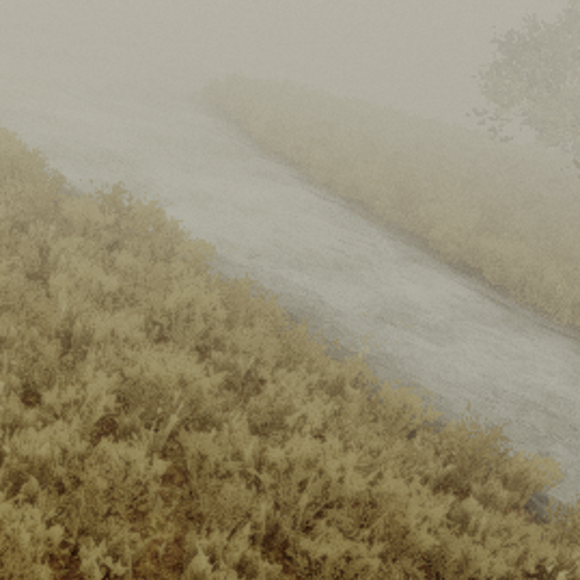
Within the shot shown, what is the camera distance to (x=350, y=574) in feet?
13.9

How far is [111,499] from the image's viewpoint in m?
4.57

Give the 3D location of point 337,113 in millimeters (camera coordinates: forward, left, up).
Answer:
(26828, -1551, 6426)

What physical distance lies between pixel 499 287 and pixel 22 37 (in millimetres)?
22833

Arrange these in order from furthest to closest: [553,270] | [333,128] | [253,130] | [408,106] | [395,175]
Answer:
[408,106] → [333,128] → [253,130] → [395,175] → [553,270]

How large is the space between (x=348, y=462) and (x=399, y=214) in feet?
36.7

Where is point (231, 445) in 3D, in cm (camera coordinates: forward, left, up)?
(526, 47, -121)

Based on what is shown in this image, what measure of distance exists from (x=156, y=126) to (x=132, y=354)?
13618mm

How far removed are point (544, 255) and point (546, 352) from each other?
13.7 feet

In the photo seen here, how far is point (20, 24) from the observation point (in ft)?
104

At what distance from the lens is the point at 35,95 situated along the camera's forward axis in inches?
691

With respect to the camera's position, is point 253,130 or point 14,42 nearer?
point 253,130

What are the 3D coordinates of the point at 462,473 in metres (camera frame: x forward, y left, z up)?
(6.21, -1.48, -1.63)

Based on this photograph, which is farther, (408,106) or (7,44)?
(408,106)

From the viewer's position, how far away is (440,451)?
6.14m

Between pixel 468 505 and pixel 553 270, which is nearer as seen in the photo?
pixel 468 505

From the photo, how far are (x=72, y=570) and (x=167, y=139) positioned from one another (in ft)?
47.3

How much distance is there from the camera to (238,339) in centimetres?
693

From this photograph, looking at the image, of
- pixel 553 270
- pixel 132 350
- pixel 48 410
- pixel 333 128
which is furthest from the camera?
pixel 333 128

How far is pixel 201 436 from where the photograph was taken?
15.4 ft

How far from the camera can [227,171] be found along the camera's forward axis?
1575 centimetres

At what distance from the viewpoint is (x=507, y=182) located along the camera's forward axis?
24.0 m

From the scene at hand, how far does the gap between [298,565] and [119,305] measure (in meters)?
3.20
